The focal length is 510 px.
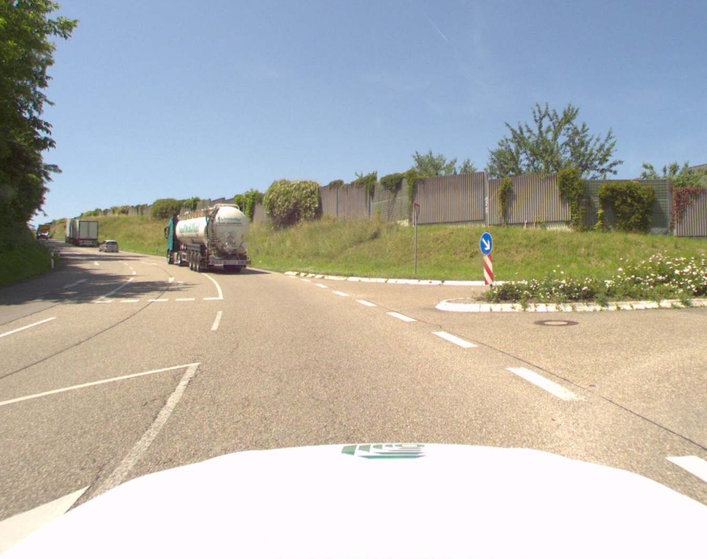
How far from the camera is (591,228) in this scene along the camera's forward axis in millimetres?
25543

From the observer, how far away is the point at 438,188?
31703 mm

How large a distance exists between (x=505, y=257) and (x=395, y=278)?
7195mm

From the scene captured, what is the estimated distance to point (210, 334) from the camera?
9643 millimetres

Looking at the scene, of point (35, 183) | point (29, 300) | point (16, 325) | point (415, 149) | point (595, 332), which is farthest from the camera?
point (35, 183)

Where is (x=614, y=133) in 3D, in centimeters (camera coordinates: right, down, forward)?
(1615, -891, 3046)

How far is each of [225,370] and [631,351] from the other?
5527 millimetres

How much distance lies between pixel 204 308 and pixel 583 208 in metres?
21.5

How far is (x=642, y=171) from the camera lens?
3156 cm

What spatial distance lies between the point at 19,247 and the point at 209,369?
92.1 ft

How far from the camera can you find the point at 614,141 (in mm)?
31232

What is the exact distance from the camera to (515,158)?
31685mm

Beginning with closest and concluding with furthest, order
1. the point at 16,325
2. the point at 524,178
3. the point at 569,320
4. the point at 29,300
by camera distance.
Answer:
1. the point at 569,320
2. the point at 16,325
3. the point at 29,300
4. the point at 524,178

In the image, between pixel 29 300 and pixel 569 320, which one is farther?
pixel 29 300

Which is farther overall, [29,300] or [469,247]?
[469,247]

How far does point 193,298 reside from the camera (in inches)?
628

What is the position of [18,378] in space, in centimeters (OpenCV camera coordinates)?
(-411, 119, 662)

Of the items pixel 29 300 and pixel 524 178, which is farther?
pixel 524 178

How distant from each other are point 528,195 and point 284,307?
20039 millimetres

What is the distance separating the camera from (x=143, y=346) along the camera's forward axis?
28.2 ft

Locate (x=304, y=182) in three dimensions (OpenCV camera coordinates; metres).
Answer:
(-4.16, -8.42, 44.74)

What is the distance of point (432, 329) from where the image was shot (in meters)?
9.46

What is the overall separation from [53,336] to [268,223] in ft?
135
